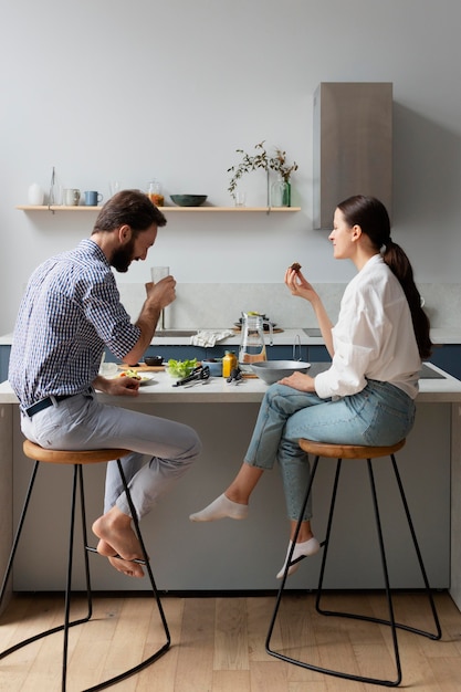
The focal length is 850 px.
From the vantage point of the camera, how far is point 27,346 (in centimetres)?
264

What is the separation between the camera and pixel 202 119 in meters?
5.13

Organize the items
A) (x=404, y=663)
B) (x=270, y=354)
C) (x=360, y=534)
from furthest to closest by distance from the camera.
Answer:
(x=270, y=354) > (x=360, y=534) > (x=404, y=663)

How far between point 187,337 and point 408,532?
2.01 metres

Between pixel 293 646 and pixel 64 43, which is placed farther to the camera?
pixel 64 43

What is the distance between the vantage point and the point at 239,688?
256 centimetres

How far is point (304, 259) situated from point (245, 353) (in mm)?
2284

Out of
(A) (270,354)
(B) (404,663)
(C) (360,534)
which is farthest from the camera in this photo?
(A) (270,354)

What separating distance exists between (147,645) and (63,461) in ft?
2.40

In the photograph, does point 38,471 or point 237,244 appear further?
point 237,244

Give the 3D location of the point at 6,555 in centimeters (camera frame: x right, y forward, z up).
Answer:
(-84, 315, -78)

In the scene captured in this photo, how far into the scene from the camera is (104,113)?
512cm

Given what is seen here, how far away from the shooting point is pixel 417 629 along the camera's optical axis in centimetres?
295

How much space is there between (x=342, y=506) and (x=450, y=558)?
18.3 inches

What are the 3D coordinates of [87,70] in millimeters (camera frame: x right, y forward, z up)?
(-860, 5098, 1664)

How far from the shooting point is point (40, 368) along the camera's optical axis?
103 inches

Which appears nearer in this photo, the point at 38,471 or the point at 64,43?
the point at 38,471

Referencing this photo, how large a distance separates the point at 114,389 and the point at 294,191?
272cm

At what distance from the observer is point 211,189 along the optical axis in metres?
5.18

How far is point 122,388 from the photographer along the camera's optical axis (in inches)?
111

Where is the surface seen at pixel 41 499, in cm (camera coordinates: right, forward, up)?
(-71, 320, -58)

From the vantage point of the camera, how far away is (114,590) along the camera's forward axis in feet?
10.7

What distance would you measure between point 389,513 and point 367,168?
2295mm
